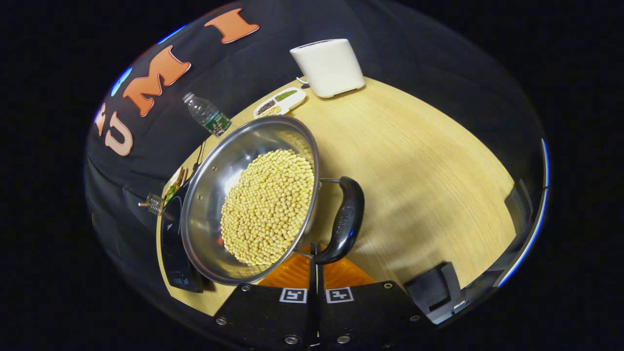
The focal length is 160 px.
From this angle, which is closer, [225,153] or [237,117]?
[225,153]

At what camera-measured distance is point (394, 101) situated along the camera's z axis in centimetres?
23.2

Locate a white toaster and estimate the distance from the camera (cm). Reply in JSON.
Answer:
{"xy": [329, 65], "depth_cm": 22.7}

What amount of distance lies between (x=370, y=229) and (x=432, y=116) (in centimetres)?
22.5

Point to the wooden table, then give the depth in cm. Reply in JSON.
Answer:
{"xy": [429, 165], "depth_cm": 15.1}

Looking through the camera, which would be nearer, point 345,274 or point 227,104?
point 345,274

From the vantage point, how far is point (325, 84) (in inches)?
10.48

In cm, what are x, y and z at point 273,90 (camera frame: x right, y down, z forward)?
(-17.2, -43.6, 56.5)

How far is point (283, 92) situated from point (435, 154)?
17.99 inches

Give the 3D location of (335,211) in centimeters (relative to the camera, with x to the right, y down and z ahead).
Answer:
(2.6, 4.2, 17.2)

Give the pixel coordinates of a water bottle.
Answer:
(205, 114)

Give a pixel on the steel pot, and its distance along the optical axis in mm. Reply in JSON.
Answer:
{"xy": [204, 195], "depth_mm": 242}

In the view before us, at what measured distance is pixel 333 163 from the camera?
0.700 ft

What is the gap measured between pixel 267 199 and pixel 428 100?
2.496 feet

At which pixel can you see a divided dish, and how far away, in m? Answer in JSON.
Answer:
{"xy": [280, 101], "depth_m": 0.376}

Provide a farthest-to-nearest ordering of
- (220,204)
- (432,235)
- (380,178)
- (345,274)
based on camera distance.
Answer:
(220,204), (380,178), (432,235), (345,274)

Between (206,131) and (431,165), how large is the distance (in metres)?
0.80

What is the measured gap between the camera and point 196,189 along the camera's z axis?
0.760 ft

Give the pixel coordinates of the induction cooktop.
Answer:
[171,243]

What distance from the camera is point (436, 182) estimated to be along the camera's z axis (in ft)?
0.46

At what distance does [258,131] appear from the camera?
9.41 inches

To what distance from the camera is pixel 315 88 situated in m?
0.29

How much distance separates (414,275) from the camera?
10.0 centimetres
